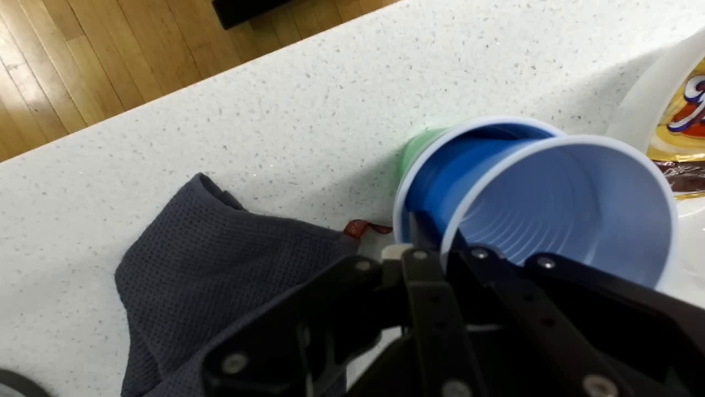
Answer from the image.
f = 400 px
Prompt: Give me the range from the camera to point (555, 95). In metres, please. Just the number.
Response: 0.290

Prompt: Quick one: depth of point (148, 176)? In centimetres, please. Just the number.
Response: 29.5

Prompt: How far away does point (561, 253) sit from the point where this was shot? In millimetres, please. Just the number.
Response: 194

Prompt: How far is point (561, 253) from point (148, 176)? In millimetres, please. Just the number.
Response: 273

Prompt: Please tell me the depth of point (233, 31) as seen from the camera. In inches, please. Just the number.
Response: 43.8

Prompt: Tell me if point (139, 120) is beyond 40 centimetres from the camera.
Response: No

